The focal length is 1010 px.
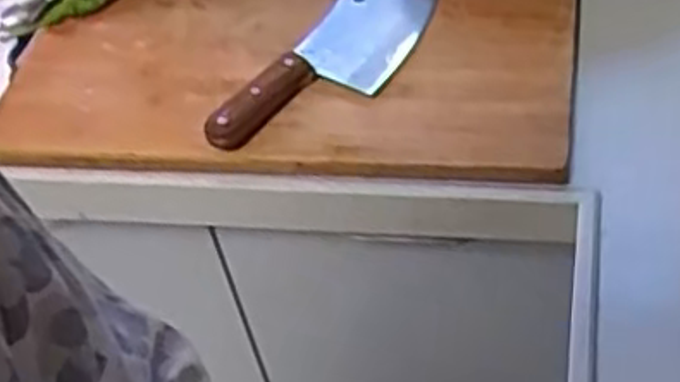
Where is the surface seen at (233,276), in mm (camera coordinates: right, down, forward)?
(-88, 71, 882)

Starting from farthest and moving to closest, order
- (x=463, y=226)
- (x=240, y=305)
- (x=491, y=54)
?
(x=240, y=305) → (x=491, y=54) → (x=463, y=226)

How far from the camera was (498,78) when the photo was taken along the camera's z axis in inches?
30.19

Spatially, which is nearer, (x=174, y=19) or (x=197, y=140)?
(x=197, y=140)

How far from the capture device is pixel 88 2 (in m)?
0.88

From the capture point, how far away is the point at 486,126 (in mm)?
725

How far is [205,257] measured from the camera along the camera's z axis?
2.817 feet

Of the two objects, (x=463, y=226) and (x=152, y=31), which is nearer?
(x=463, y=226)

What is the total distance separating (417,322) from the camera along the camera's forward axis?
839mm

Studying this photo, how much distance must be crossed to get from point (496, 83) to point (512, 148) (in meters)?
0.08

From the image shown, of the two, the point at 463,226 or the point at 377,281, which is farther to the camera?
the point at 377,281

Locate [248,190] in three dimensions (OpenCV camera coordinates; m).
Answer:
(-0.064, -0.001, 0.743)

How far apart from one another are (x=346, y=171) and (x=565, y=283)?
0.18 m

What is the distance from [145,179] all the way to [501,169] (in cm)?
26.2

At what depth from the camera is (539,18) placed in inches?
31.77

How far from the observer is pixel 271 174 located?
0.74m

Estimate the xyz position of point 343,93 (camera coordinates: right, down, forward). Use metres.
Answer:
(0.003, -0.073, 0.759)

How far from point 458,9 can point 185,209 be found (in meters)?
0.27

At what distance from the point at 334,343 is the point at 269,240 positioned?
0.11m

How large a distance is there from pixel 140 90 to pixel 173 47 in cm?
4.4

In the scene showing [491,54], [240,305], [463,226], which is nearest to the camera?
[463,226]

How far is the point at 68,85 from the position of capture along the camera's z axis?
2.748ft

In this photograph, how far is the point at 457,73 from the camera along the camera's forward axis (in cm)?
77.4
